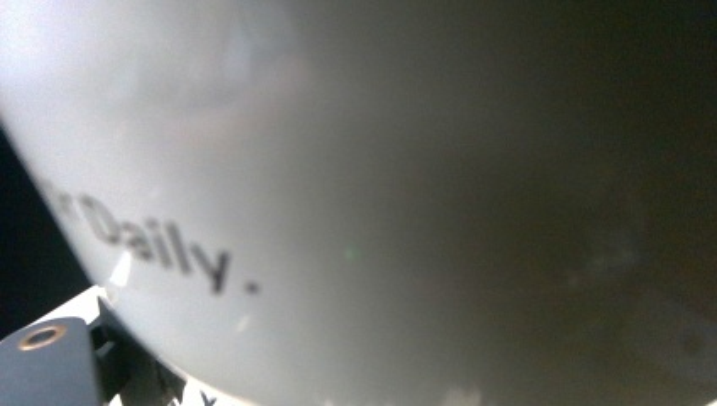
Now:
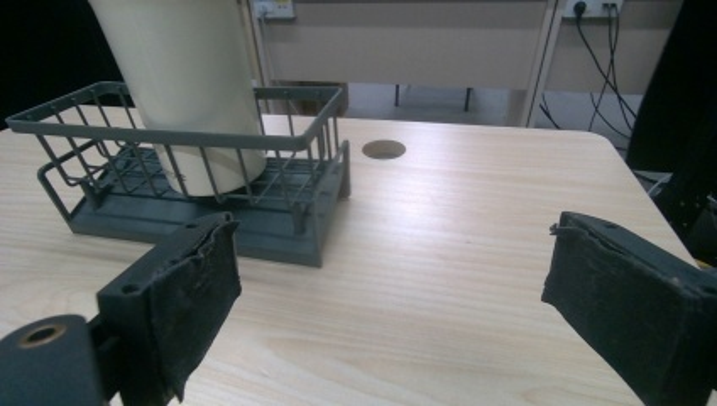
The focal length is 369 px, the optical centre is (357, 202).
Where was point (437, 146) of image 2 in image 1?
out of view
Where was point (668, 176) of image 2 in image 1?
out of view
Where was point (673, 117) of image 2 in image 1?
out of view
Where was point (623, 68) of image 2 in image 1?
out of view
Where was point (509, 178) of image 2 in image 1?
out of view
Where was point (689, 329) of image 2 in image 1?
on the gripper
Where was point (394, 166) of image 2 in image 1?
out of view
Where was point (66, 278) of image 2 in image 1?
out of view
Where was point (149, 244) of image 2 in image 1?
out of view
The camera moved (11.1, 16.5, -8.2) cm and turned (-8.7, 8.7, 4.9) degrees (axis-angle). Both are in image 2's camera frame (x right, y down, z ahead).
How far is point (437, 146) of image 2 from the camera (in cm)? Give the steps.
Same point in image 1: out of view, so can't triangulate
Depth ≈ 42.7 cm
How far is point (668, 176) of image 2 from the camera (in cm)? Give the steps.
Same point in image 1: out of view, so can't triangulate
Depth ≈ 125.2 cm
